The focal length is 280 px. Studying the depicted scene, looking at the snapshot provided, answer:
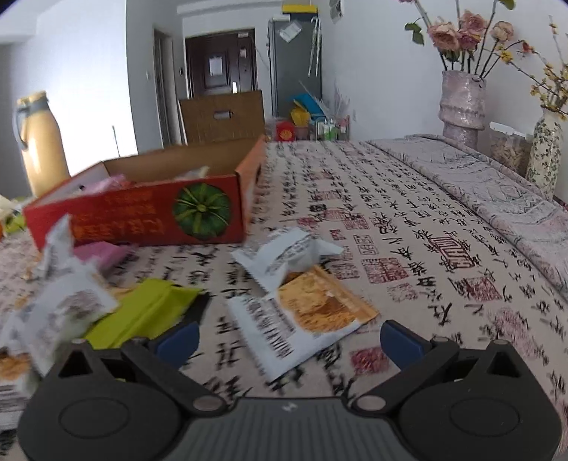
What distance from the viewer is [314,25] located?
8.152 feet

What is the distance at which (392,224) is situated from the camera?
0.30 m

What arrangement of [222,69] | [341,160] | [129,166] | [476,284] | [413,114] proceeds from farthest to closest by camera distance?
[222,69], [413,114], [341,160], [129,166], [476,284]

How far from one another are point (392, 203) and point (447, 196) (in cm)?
11.4

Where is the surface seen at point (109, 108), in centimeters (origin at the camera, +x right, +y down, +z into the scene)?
(-181.5, -132.0, 228.7)

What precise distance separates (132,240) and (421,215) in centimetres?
34.2

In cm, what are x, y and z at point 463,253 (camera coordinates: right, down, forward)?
(18.3, 1.9, 24.0)

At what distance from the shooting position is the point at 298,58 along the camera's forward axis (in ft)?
8.82

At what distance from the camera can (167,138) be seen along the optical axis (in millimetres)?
3513

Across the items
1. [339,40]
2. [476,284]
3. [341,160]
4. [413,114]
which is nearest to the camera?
[476,284]

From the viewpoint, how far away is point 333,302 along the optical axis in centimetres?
18.2

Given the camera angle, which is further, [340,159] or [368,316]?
[340,159]

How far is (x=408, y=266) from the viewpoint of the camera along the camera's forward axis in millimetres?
228

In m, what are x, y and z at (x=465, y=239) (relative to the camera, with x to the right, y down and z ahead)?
(0.204, 0.005, 0.266)

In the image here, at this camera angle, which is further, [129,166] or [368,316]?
[129,166]

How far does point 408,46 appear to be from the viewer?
95.1 cm

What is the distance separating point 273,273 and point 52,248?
20.9 centimetres

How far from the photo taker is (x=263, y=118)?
1.26 meters

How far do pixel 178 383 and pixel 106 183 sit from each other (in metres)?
0.39

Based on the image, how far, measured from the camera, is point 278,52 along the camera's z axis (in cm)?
264.5

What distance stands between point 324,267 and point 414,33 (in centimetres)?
68.8

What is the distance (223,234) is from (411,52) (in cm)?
120.7

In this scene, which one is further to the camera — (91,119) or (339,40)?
(91,119)
